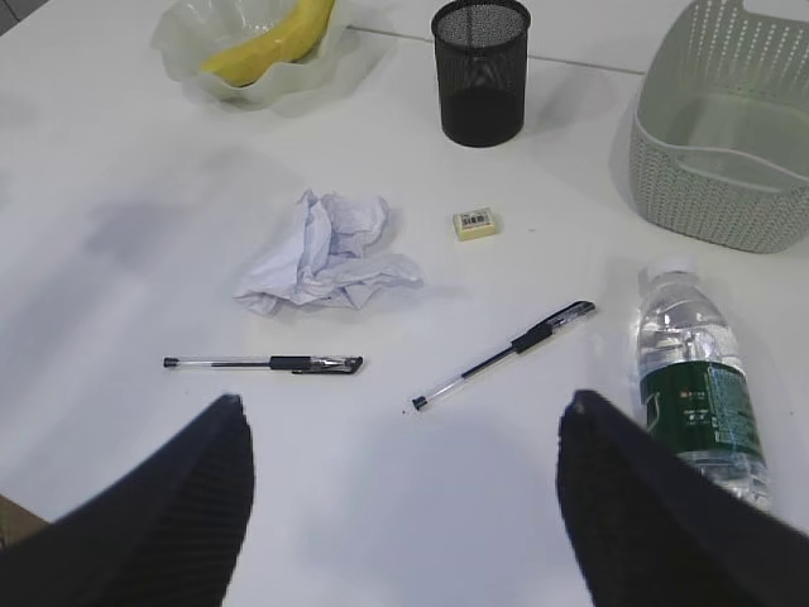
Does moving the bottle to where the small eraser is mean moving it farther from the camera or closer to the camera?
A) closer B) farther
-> B
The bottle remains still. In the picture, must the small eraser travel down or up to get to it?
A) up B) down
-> B
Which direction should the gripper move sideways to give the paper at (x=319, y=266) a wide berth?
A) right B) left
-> A
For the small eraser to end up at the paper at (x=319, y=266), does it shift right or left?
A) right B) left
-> B
